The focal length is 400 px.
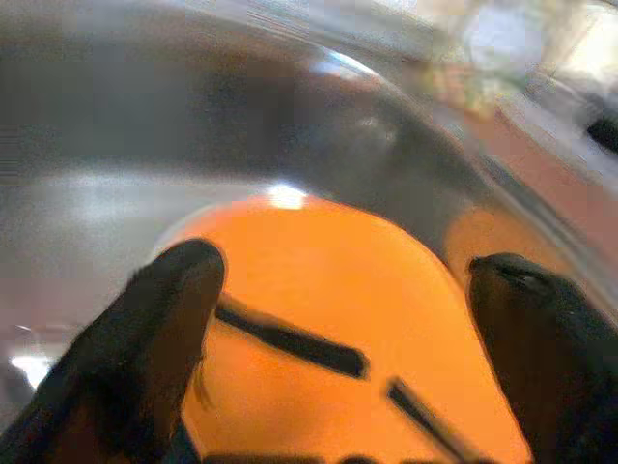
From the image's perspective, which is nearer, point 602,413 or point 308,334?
point 602,413

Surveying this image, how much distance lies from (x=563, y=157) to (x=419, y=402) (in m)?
0.312

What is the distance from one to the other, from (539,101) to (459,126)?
16.4 cm

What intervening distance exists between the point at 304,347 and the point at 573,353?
13.8cm

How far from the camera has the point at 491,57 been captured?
1.129ft

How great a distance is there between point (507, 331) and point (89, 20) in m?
0.289

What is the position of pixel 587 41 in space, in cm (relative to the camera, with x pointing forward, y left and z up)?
(41.3, -29.6, 21.1)

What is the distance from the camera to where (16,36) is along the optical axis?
0.687 feet

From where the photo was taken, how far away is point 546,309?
0.231 feet

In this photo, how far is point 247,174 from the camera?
1.165ft

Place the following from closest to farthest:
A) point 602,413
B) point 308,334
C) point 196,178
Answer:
point 602,413 < point 308,334 < point 196,178

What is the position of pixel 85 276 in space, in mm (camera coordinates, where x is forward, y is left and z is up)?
(268, 157, -28)

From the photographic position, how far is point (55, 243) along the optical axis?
26.6 centimetres

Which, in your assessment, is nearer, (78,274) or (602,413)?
(602,413)

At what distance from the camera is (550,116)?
401mm

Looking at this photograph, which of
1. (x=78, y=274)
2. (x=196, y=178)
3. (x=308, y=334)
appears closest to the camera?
(x=308, y=334)

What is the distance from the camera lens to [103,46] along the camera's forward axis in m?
0.240

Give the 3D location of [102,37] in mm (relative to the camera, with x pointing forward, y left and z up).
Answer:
(237, 129, 123)

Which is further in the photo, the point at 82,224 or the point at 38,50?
the point at 82,224

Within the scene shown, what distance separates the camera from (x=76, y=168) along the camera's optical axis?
0.271 meters

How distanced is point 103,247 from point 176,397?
0.249 metres

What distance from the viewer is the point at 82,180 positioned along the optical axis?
27.9 centimetres

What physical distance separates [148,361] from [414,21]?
1.483 ft
